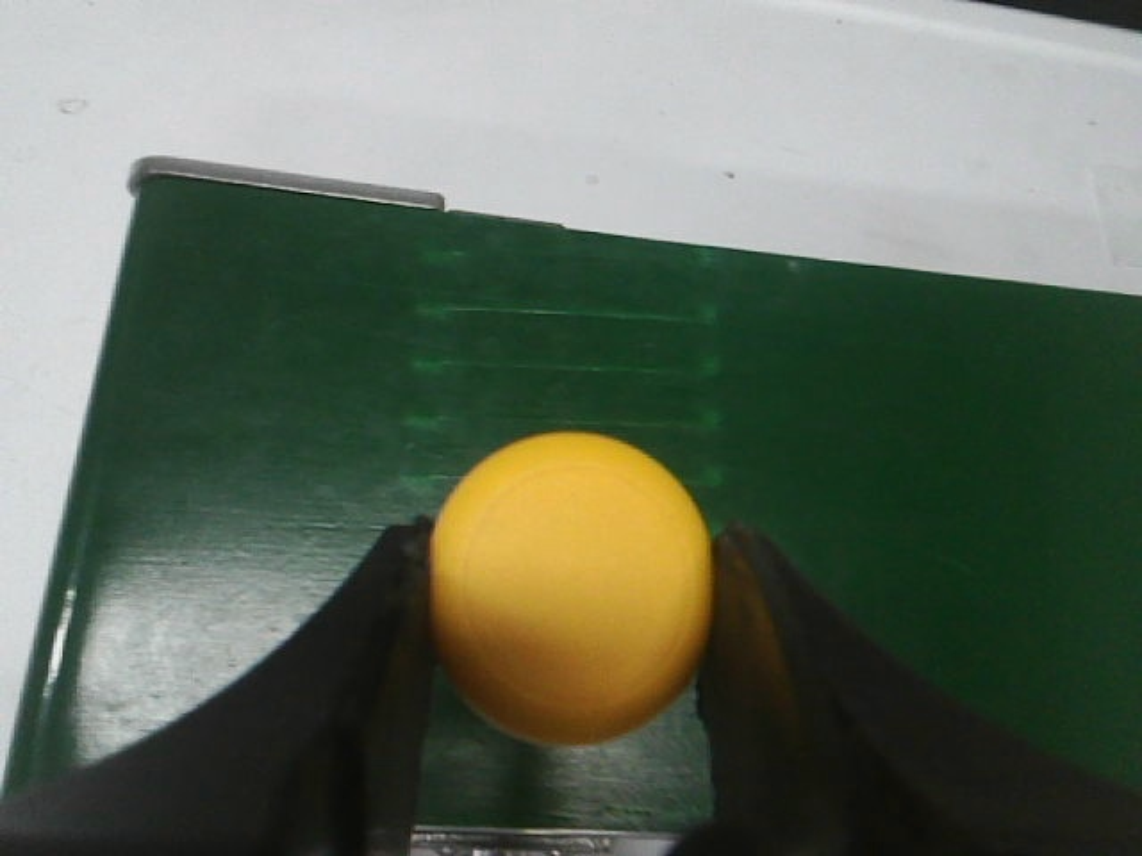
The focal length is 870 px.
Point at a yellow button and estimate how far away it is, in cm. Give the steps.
Pixel: (571, 585)
Edge pixels: (571, 432), (571, 746)
Size in the image = 746 − 432 = 314 px
Actual size ≈ 4.1 cm
Depth = focal length × actual size ÷ size in the image = 870 × 4.1 ÷ 314 = 11.4 cm
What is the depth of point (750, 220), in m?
0.34
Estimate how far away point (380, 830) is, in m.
0.09
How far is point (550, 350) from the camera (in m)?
0.23
